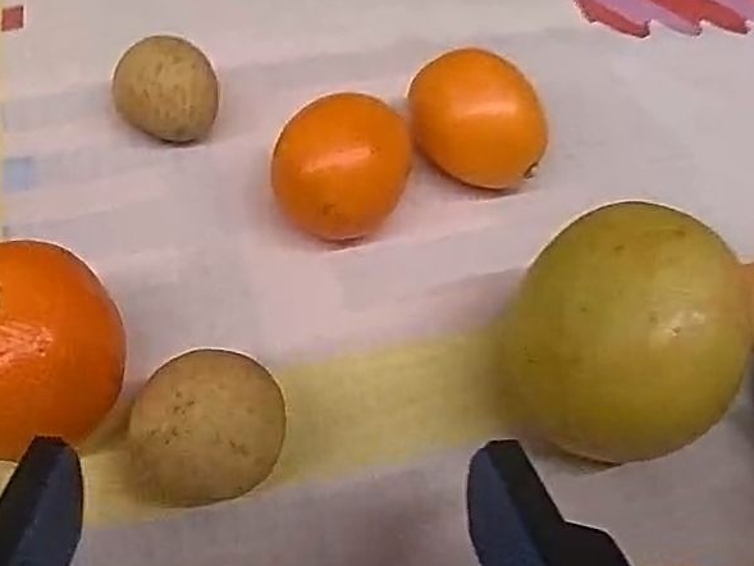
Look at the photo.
[request] Which one is physically more compact, the small brown fruit near (208, 428) or the large yellow-green pear?
[reply] the small brown fruit
[request] Going by the photo, to move the large yellow-green pear to where the small brown fruit near (208, 428) is, would you go right or left?
[reply] left
[request] The large yellow-green pear stays where it is. Does the small brown fruit near (208, 428) need to move up or down in the image to get there?
[reply] up
